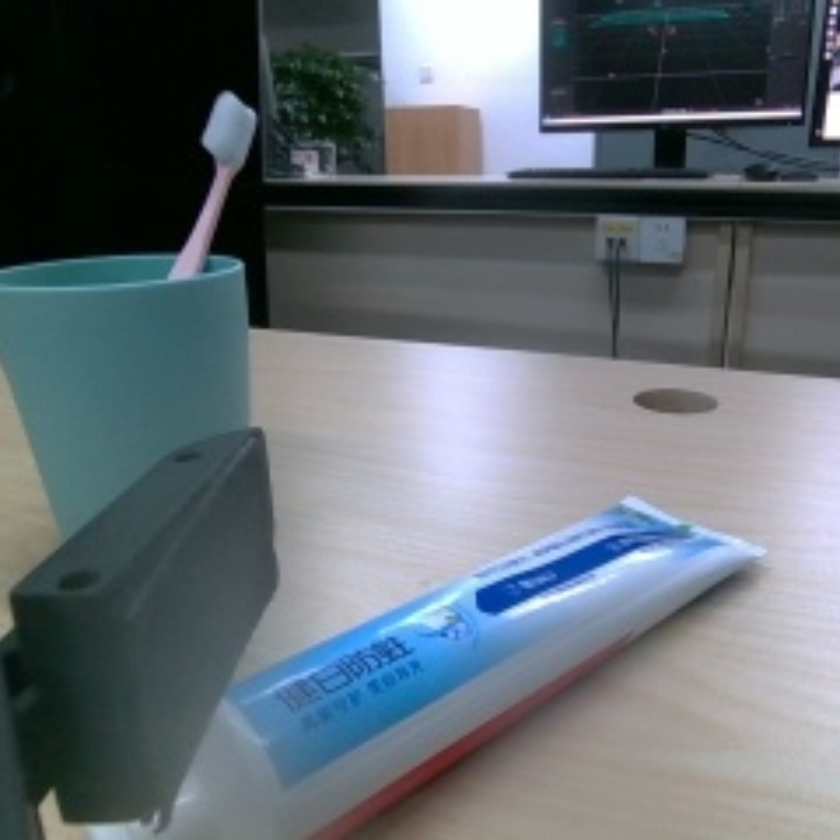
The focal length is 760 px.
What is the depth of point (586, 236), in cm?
149.0
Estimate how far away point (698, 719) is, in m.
0.195
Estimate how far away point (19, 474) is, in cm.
35.3
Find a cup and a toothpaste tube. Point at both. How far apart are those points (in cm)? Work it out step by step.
Cup: pixel (117, 341), depth ≈ 23.6 cm
Toothpaste tube: pixel (362, 715), depth ≈ 15.3 cm
Offset in the image plane ≈ 12.5 cm
Depth offset = 23.6 - 15.3 = 8.3 cm
Straight-line distance = √(offset in the image plane² + depth offset²) = √(12.5² + 8.3²) = 15.0 cm
